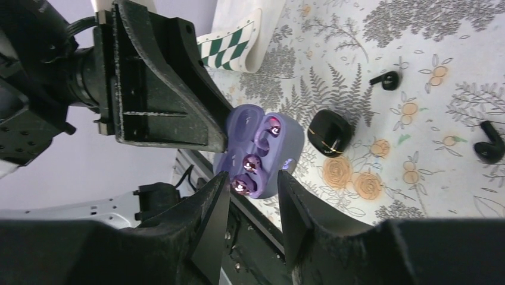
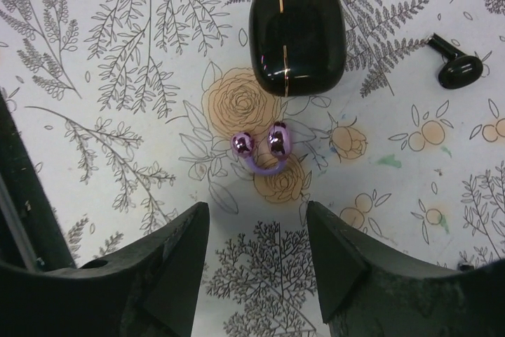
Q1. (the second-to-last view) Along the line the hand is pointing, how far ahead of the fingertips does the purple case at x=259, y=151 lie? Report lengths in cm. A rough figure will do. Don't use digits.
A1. Three centimetres.

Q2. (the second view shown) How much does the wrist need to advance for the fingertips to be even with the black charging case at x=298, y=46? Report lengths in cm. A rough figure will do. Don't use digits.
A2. Five centimetres.

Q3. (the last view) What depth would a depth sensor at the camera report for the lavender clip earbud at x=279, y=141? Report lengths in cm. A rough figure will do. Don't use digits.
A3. Fifteen centimetres.

